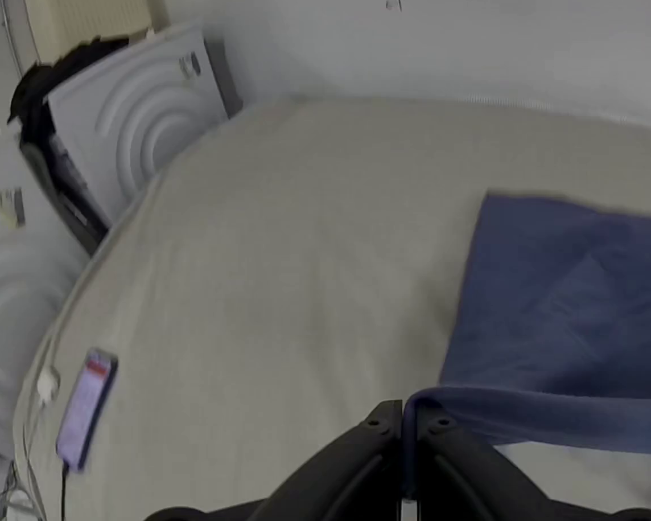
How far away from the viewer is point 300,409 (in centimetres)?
26.1

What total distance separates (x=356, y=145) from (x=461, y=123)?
0.661 feet

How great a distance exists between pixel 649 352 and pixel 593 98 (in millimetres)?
750

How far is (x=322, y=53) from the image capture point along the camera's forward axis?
0.942 m

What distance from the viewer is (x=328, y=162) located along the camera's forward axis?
500 millimetres

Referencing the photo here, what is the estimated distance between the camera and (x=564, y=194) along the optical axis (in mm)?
345

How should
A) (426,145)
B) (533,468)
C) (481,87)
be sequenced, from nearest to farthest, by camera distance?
(533,468) → (426,145) → (481,87)

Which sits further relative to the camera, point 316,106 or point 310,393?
point 316,106

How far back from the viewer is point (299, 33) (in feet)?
3.012

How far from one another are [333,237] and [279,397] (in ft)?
0.630

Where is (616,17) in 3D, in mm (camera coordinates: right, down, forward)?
(683, -651, 425)

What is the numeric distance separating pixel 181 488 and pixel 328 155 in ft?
1.594

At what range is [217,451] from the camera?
253 millimetres

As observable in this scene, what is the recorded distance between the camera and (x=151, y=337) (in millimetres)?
354

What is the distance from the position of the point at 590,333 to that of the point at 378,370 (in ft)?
0.653

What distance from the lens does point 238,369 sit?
30.0cm

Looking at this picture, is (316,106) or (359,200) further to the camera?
(316,106)

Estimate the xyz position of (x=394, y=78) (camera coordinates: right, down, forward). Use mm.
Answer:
(161, -488, 763)

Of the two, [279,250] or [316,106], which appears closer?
[279,250]

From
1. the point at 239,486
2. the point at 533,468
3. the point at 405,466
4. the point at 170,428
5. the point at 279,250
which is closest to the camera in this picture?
the point at 405,466

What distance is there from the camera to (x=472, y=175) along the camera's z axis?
40.9 cm

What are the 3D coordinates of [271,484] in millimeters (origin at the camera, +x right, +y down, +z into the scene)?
(-54, 179, 224)

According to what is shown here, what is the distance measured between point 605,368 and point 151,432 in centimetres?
43.6
